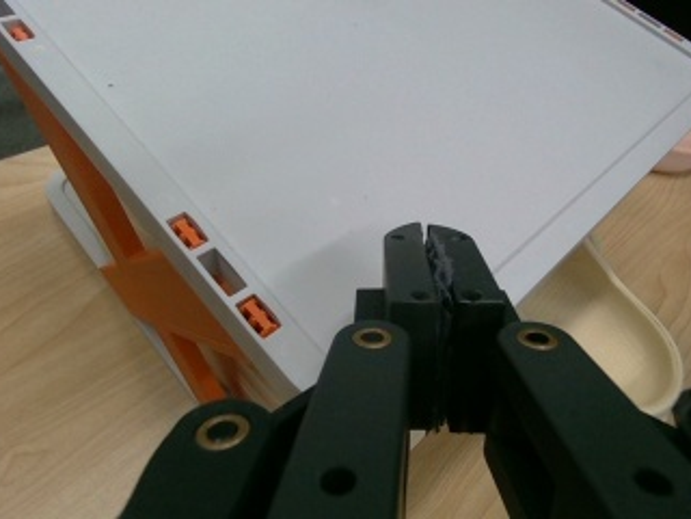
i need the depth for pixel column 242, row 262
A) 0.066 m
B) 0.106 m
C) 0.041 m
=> B) 0.106 m
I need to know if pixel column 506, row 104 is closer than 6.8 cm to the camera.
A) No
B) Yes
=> A) No
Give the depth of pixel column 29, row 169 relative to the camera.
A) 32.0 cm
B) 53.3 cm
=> A) 32.0 cm
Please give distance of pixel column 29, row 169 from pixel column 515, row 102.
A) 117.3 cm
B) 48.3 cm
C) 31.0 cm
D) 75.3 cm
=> C) 31.0 cm
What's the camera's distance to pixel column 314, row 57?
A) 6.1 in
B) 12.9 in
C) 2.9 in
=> A) 6.1 in
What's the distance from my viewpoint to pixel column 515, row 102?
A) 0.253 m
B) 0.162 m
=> B) 0.162 m
